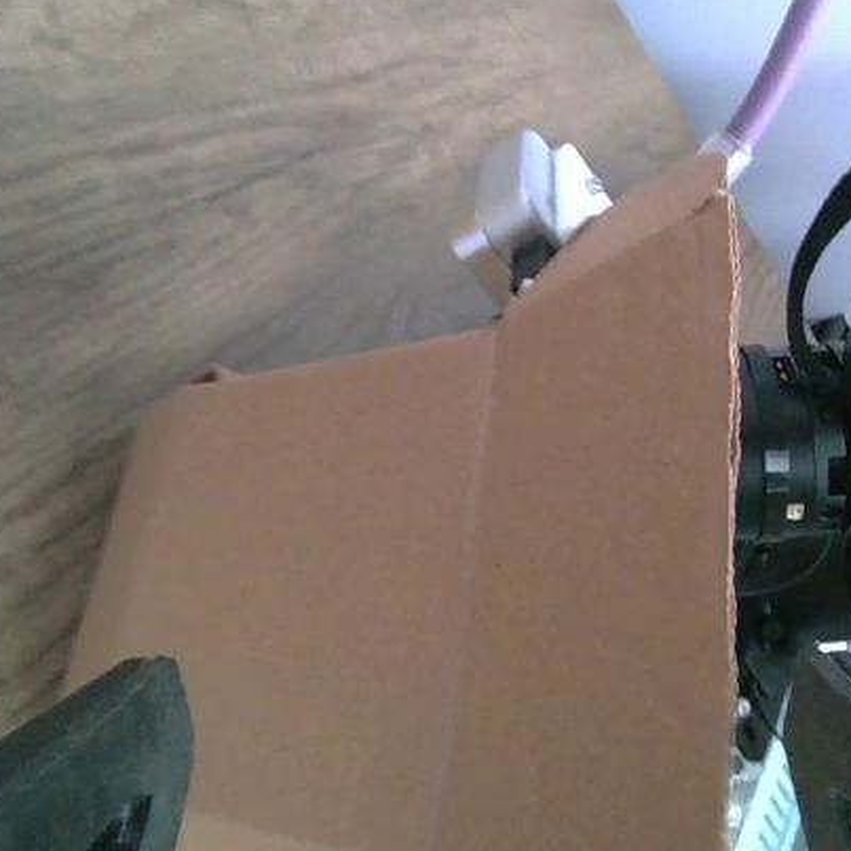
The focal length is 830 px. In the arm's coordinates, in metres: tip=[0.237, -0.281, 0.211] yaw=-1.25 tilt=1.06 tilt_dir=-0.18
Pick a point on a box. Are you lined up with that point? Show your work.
Box: at (425, 569)
Spot straight below the gripper: (31, 754)
Gap right in the picture ≈ 0.028 m
Gap up in the picture ≈ 0.030 m
Picture right, in the arm's axes = (cos(yaw), sin(yaw)) = (cos(-1.25), sin(-1.25)) = (0.315, -0.949)
Picture up, in the arm's axes = (-sin(yaw), cos(yaw)) = (0.949, 0.315)
Move = gap right × picture right + gap up × picture up = 0.028 × (0.315, -0.949) + 0.030 × (0.949, 0.315) = (0.037, -0.017) m
New position = tip + move = (0.237, -0.281) + (0.037, -0.017) = (0.274, -0.298) m
Length of the move = √(0.037² + (-0.017)²) = 0.041 m
Lined up (within 0.02 m)? 0.041 ≥ 0.02, so no
